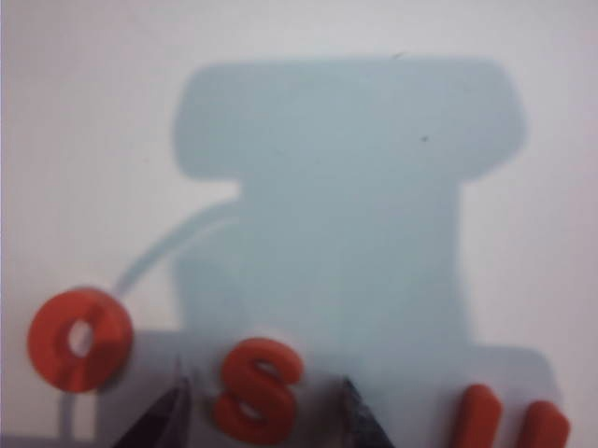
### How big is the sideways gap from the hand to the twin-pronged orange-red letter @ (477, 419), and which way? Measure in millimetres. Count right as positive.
48

